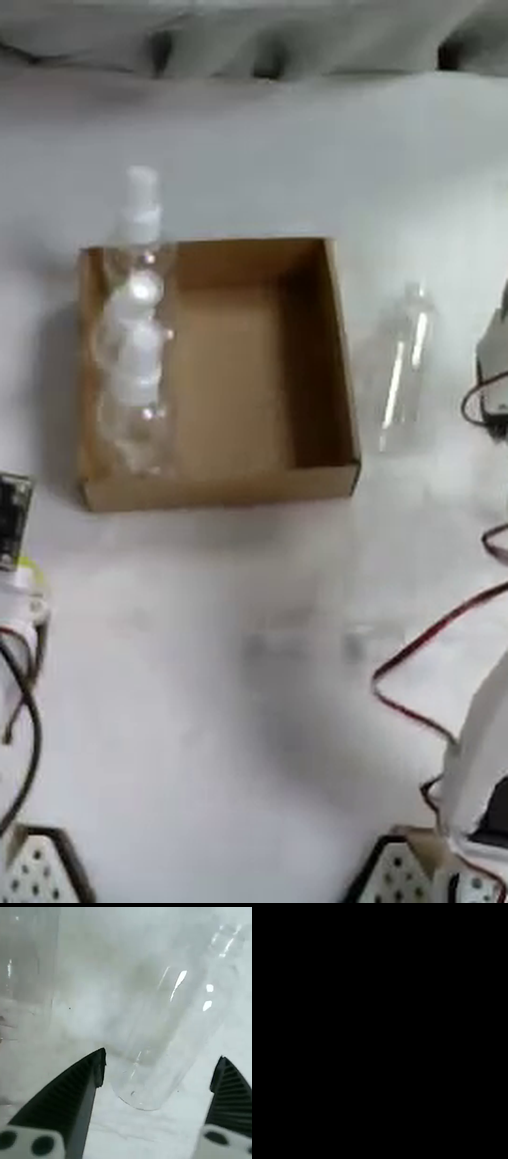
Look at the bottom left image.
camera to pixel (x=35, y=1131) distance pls 0.075m
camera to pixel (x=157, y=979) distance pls 0.143m
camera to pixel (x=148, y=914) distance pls 0.125m
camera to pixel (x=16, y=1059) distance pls 0.186m
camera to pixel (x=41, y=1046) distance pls 0.178m
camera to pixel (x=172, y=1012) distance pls 0.154m
